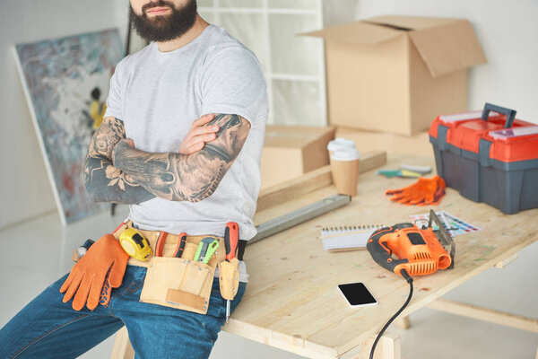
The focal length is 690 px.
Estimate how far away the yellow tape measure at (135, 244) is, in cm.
183.3
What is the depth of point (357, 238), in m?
2.11
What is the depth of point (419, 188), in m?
2.45
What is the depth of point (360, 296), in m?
1.73
